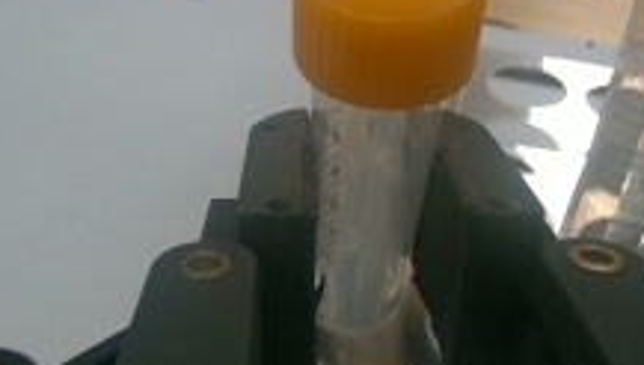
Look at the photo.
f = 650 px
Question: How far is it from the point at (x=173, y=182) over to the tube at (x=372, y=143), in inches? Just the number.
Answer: 7.2

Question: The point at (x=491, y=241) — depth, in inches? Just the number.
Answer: 2.9

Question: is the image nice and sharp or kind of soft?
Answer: it's fairly soft and grainy, with little fine detail.

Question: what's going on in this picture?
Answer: a dark two-jawed gripper is holding a clear plastic tube with an orange cap over a pale surface, with a metal piece with holes in the background.

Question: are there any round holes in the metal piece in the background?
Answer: yes, it has several round holes in it.

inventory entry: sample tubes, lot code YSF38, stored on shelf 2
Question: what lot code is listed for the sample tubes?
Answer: lot code YSF38

